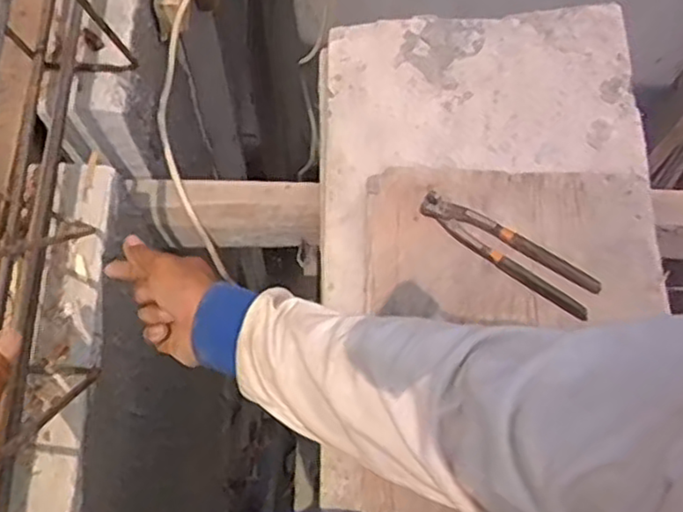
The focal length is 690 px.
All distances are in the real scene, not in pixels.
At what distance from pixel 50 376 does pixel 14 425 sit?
67 millimetres

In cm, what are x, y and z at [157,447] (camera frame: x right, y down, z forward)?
(-24.4, 25.5, 92.2)

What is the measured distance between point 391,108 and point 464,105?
9.3 cm

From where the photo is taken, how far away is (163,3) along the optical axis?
0.935m

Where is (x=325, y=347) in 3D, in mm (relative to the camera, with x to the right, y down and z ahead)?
(-11, 65, 489)

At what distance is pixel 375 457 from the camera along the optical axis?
0.462m

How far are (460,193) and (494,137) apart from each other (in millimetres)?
101

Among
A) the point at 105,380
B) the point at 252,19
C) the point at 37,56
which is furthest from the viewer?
the point at 252,19

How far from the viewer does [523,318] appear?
77.4 centimetres

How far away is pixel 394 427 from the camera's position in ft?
1.448

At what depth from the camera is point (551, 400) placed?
355 mm

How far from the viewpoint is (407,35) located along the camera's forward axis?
924 millimetres

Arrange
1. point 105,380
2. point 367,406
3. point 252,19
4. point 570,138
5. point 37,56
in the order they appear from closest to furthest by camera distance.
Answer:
point 367,406 → point 105,380 → point 37,56 → point 570,138 → point 252,19

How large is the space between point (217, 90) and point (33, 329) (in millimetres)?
1072

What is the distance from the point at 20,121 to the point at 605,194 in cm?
68.4

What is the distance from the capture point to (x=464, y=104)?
0.888 m

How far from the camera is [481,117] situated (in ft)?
2.894

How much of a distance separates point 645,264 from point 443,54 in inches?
14.49

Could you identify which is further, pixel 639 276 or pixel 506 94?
pixel 506 94

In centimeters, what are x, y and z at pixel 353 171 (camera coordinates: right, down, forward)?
(1.4, -10.2, 84.6)

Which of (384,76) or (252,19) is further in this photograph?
(252,19)

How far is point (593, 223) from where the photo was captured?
0.829 meters

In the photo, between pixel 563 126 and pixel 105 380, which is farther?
pixel 563 126
